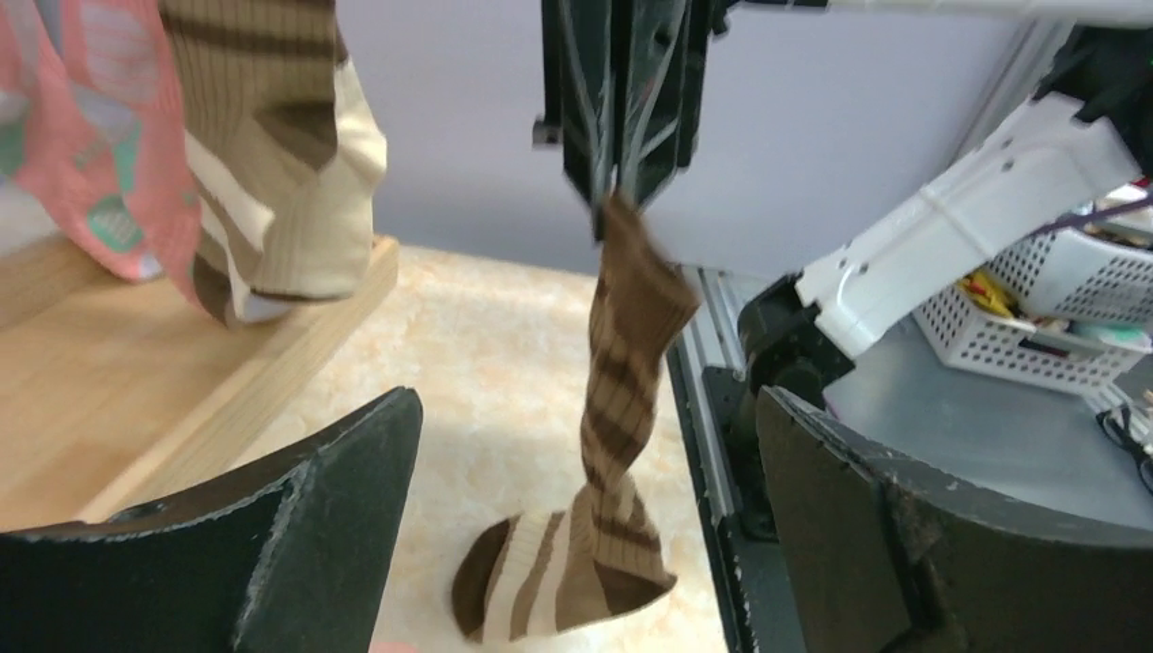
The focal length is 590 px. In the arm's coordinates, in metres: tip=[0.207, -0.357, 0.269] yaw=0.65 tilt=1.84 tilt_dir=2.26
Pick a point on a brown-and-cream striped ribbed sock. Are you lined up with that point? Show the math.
Brown-and-cream striped ribbed sock: at (518, 599)
Spot straight below the gripper: below the picture
Offset right in the picture ≈ 0.000 m
Offset up in the picture ≈ 0.096 m
Picture right, in the arm's axes = (cos(yaw), sin(yaw)) = (cos(0.65), sin(0.65)) = (0.796, 0.605)
Picture up, in the arm's axes = (-sin(yaw), cos(yaw)) = (-0.605, 0.796)
Move = offset right × picture right + offset up × picture up = 0.000 × (0.796, 0.605) + 0.096 × (-0.605, 0.796) = (-0.058, 0.076) m
Target = tip + move = (0.207, -0.357) + (-0.058, 0.076) = (0.149, -0.281) m
Distance to move = √((-0.058)² + 0.076²) = 0.096 m
Lined up (within 0.02 m)? 0.096 ≥ 0.02, so no
